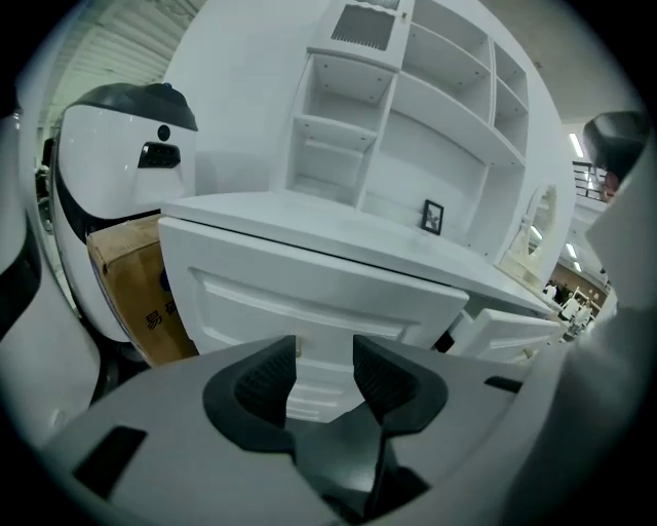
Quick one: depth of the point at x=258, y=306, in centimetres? 16.8cm.
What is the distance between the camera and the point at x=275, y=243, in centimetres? 14.6cm.
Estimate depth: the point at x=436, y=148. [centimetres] 56.9cm.
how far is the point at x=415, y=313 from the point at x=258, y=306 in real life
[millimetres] 181mm.
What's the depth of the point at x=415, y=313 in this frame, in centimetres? 15.9cm.
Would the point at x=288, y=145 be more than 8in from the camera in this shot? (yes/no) Yes.
